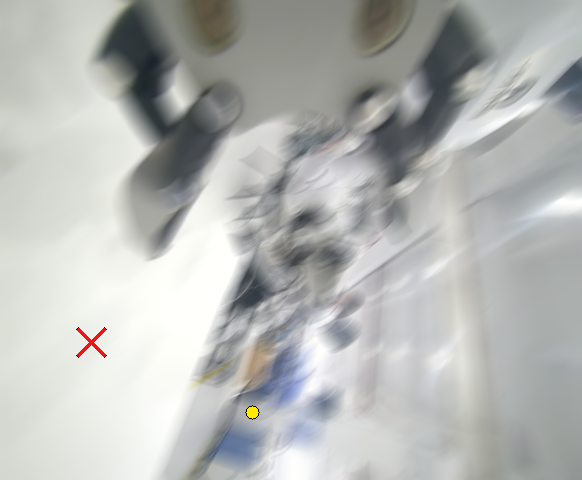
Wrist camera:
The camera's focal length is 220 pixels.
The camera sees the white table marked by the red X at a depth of 0.20 m.
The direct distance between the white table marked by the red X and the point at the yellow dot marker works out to 5.54 m.
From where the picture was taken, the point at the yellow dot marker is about 4.48 m away.
